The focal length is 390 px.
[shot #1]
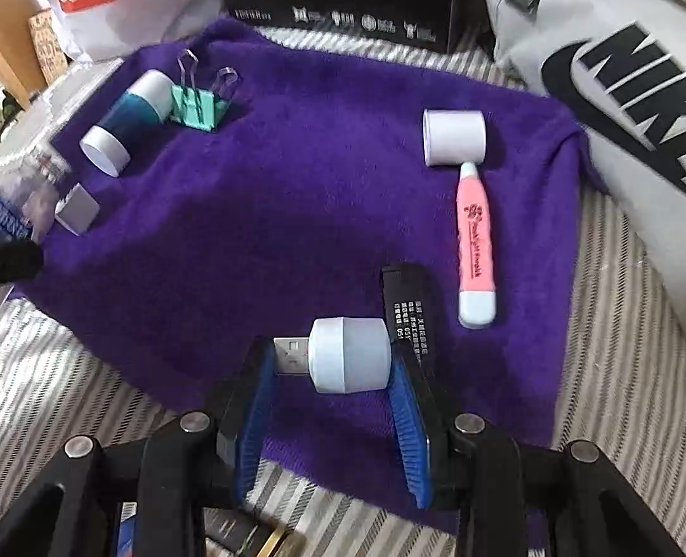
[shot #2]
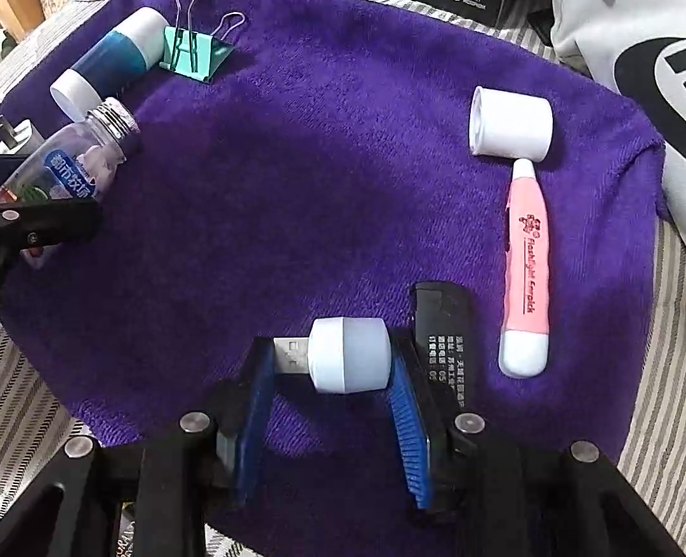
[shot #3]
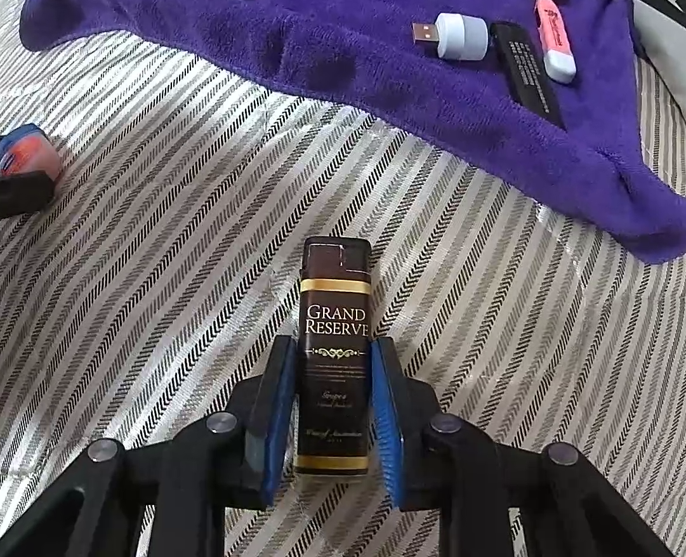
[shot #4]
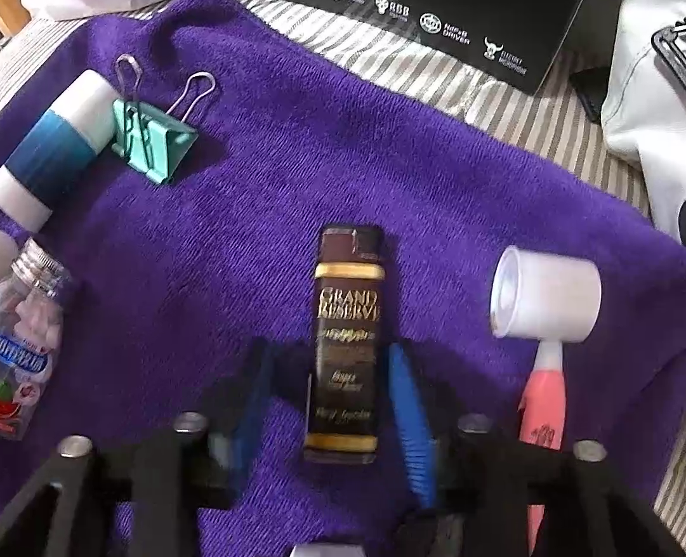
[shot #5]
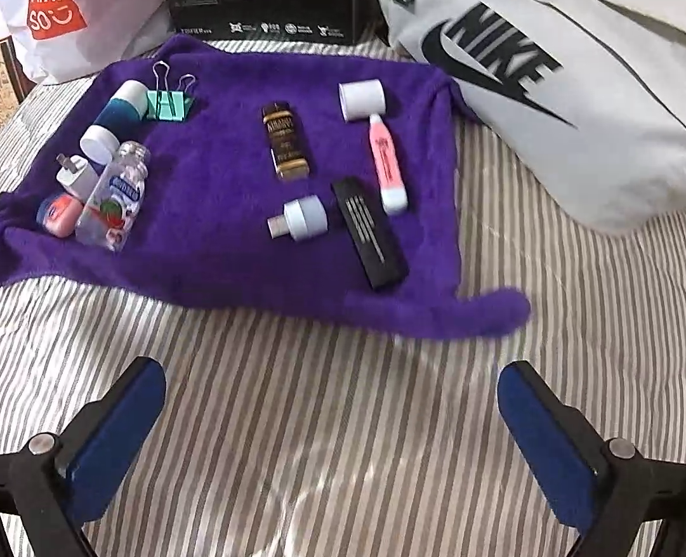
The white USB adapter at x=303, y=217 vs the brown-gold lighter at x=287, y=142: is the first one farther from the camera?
No.
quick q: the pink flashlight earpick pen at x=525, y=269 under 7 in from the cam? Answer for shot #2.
Yes.
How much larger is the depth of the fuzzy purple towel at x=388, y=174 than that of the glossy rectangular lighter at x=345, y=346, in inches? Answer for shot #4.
It's 1.0 in deeper.
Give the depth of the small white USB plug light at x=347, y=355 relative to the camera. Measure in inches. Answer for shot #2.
Close to 4.2 in.
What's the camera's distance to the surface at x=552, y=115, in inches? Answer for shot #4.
Roughly 6.7 in.
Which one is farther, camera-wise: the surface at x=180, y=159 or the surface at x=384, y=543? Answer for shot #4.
My answer is the surface at x=180, y=159.
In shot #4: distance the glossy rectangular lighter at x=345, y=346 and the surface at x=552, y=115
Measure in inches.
6.3 in or so.
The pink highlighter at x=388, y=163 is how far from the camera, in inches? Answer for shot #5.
10.1 in from the camera.
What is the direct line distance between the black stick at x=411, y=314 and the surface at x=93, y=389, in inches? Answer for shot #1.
The distance is about 6.6 in.
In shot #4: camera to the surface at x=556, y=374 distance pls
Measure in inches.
The surface at x=556, y=374 sits about 4.5 in away.
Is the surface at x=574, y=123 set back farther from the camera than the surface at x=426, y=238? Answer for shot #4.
Yes.
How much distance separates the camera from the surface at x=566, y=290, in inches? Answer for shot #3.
It's roughly 5.4 in from the lens.
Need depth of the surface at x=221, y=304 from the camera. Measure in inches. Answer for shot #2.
About 5.4 in.
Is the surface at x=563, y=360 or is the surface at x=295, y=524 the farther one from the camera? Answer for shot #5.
Farther: the surface at x=563, y=360
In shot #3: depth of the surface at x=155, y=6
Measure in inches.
Around 5.6 in.
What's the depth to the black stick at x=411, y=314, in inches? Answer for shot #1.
Looks like 6.3 in.
